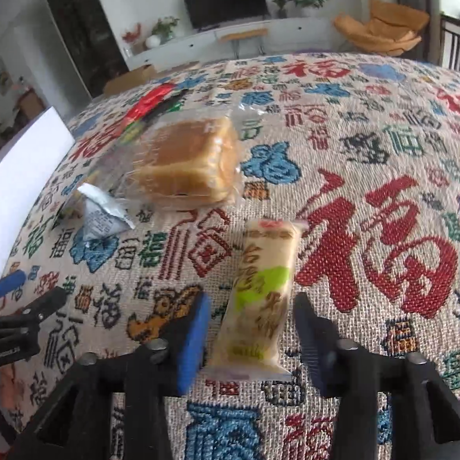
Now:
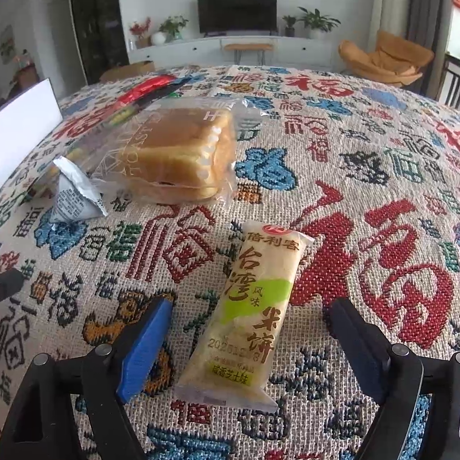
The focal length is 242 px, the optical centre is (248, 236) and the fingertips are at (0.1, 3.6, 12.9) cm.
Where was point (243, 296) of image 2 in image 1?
[249, 286]
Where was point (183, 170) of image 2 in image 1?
[194, 181]
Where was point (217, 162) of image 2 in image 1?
[224, 168]
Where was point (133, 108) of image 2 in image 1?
[141, 126]
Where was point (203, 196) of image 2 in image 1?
[217, 199]
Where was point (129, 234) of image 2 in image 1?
[156, 241]
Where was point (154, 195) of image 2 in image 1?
[173, 205]
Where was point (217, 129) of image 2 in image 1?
[219, 140]
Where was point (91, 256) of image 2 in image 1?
[126, 265]
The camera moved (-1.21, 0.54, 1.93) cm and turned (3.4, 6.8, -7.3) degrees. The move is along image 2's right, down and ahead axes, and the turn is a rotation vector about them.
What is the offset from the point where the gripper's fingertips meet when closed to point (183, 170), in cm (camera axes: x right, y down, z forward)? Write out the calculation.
Match in image 1: (194, 181)
Lens distortion: small
With the camera's turn undone = (194, 181) rotated by (-3.4, -6.8, 7.3) degrees = (171, 186)
Shift in y = 186 - 170 = 16 px
Pixels from centre = 186 - 236 = -50 px
Depth = (focal length * move down - pixels from centre * move ahead) / shift = (242 * 0.54 - (-50) * 1.93) / 16 = (130.68 - (-96.5)) / 16 = 227.18 / 16 = 14.2 cm
Right of the camera ~ -4.0 cm
Down from the camera ~ -4.1 cm
Offset = (right, down, depth) - fingertips = (-4.0, -4.1, 14.2) - (0.1, 3.6, 12.9) = (-4.1, -7.7, 1.3) cm
If I closed now, would that point be between the fingertips? no
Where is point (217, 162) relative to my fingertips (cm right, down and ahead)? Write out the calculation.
Match in image 1: (224, 168)
Lens distortion: small
With the camera's turn undone = (224, 168) rotated by (-3.4, -6.8, 7.3) degrees = (203, 178)
Shift in y = 178 - 162 = 16 px
Pixels from centre = 178 - 236 = -58 px
Depth = (focal length * move down - pixels from centre * move ahead) / shift = (242 * 0.54 - (-58) * 1.93) / 16 = (130.68 - (-111.94)) / 16 = 242.62 / 16 = 15.2 cm
Right of the camera ~ -2.0 cm
Down from the camera ~ -4.8 cm
Offset = (right, down, depth) - fingertips = (-2.0, -4.8, 15.2) - (0.1, 3.6, 12.9) = (-2.1, -8.4, 2.3) cm
If I closed now, would that point be between the fingertips? no
